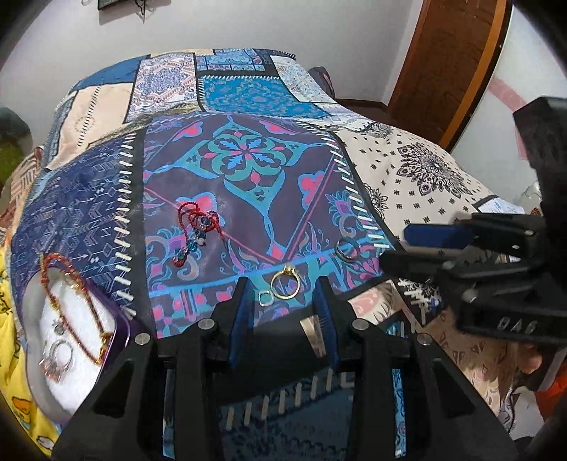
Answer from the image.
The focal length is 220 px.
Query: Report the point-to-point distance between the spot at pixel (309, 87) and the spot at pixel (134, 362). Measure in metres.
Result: 0.649 m
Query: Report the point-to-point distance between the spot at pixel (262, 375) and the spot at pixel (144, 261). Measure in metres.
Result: 0.103 m
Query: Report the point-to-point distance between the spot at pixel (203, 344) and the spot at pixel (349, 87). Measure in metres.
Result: 2.023 m
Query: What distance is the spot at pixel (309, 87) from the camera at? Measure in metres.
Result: 0.514 m
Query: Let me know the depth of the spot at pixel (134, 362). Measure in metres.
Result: 0.049 m
